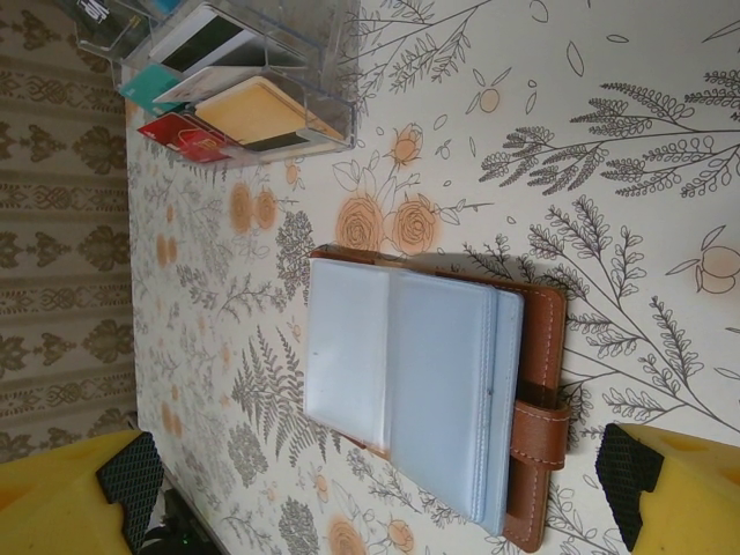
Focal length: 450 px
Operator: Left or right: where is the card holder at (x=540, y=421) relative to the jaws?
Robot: right
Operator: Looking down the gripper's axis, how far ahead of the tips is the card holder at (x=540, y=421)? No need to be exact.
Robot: 5 cm
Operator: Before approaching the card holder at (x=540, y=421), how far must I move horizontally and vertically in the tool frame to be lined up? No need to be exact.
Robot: right 6 cm, down 4 cm
